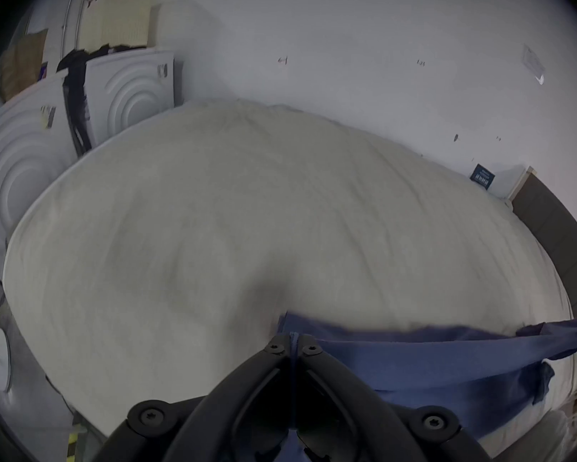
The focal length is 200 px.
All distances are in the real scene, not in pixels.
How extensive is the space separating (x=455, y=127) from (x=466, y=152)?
0.17 metres

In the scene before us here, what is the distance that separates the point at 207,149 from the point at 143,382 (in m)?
0.45

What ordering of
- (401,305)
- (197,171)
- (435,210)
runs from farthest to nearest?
(435,210)
(197,171)
(401,305)

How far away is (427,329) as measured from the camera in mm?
205

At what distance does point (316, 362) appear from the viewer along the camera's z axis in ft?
0.24

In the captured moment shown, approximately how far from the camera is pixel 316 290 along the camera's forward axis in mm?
229

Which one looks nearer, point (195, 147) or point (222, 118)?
point (195, 147)

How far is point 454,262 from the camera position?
1.002ft

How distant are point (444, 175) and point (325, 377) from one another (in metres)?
0.96

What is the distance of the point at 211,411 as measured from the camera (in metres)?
0.04

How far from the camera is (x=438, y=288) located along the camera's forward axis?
0.842 feet

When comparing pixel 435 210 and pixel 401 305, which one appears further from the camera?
pixel 435 210

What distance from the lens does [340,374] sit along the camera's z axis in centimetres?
6.3

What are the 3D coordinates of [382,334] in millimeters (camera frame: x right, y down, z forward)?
(109, 118, 197)

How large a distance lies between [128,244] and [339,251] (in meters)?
0.30

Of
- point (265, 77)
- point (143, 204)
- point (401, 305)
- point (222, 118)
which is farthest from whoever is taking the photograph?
point (265, 77)

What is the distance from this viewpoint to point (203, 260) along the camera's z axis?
23.3cm

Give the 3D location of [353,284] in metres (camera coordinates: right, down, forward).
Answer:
(0.082, 0.067, 0.241)

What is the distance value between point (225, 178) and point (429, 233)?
0.41 metres

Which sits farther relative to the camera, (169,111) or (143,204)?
(169,111)

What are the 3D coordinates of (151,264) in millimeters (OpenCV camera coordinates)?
(-172, 39, 214)

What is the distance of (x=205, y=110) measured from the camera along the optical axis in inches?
27.12

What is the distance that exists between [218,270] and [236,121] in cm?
57.8
